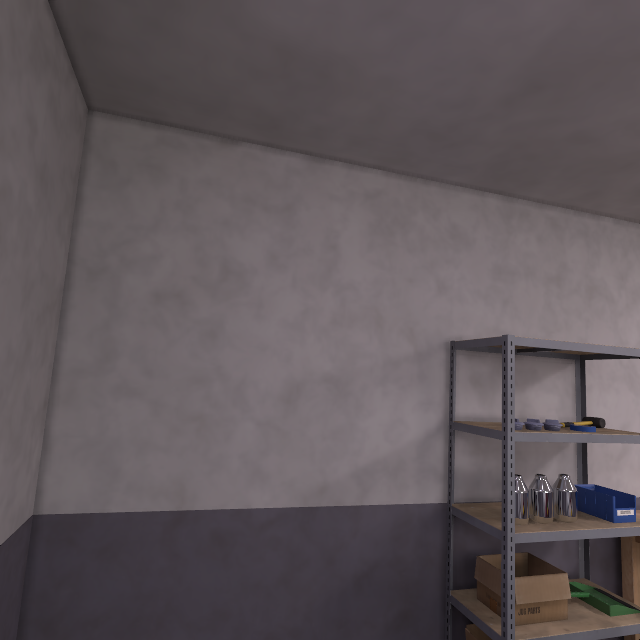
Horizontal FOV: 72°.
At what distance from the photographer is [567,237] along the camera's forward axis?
8.999 ft

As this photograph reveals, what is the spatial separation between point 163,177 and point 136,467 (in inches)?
51.62

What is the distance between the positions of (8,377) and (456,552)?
217.0cm

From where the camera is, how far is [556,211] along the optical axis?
2740mm

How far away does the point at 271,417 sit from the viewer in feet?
6.838

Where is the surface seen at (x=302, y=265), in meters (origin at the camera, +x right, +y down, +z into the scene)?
(-0.088, -0.274, 2.213)

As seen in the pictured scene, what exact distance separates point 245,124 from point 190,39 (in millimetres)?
520

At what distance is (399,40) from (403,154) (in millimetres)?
763

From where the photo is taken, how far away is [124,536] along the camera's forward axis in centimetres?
184.8

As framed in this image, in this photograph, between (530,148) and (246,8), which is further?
(530,148)

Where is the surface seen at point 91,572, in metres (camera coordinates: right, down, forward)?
(-0.933, 1.031, 1.799)

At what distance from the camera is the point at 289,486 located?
207.3 centimetres

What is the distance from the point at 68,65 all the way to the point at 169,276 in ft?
2.890

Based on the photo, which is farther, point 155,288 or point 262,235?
point 262,235

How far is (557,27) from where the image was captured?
139.8 centimetres

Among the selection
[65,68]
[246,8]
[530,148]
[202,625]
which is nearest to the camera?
[246,8]

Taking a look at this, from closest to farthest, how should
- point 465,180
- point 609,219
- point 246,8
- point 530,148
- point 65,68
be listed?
point 246,8
point 65,68
point 530,148
point 465,180
point 609,219

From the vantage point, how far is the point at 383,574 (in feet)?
7.081

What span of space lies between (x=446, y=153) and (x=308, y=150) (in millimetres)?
691

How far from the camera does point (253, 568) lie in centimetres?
198.4

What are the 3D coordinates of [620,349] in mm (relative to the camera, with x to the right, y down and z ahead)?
(1482, 146, 2173)

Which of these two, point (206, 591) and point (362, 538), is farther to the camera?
point (362, 538)

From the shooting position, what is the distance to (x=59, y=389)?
6.034 ft
